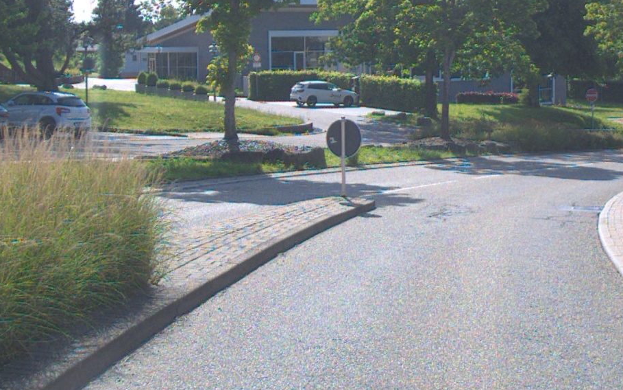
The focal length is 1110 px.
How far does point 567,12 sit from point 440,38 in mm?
34958

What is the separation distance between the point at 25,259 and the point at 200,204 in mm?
11727

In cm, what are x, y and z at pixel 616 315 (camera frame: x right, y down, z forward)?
(234, 88, 849)

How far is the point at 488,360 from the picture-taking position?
6.87 metres

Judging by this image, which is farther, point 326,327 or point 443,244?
point 443,244

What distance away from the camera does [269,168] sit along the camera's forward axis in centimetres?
2714

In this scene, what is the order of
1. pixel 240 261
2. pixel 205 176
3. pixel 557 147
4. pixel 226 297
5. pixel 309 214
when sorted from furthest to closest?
pixel 557 147
pixel 205 176
pixel 309 214
pixel 240 261
pixel 226 297

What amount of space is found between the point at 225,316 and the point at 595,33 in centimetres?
5450

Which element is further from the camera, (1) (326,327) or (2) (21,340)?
(1) (326,327)

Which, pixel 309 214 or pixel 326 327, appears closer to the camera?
pixel 326 327

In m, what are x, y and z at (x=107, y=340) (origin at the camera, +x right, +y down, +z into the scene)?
(-1.21, 0.81, 6.69)

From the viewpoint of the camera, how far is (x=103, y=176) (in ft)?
24.5

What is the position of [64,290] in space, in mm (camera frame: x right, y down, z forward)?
(-1404, 513, 6434)

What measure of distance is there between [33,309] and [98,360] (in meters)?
0.50

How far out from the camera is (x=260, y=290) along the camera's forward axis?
373 inches

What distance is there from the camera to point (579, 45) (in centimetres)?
7241

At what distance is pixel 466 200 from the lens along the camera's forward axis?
20.3 metres

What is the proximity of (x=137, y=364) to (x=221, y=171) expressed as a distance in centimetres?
1788

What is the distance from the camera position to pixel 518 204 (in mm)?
19556

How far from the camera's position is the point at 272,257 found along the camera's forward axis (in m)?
11.4

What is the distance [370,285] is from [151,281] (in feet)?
7.17

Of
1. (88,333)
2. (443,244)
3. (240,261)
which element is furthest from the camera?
(443,244)

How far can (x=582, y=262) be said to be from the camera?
1161 centimetres
